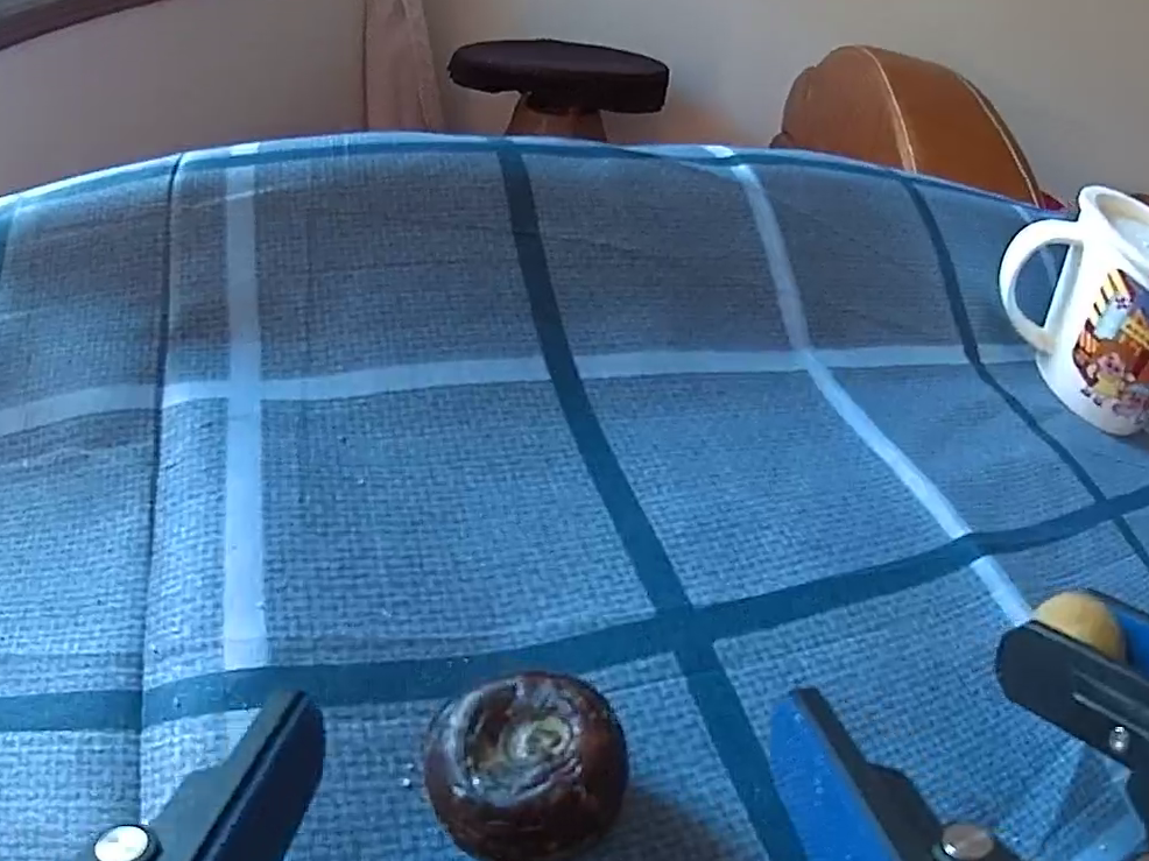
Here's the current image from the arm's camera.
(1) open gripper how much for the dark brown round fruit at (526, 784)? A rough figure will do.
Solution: 4 cm.
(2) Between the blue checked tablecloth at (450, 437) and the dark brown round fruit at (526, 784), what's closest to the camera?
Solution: The dark brown round fruit.
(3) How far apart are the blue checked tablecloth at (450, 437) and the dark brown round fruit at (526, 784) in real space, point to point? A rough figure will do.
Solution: 12 cm.
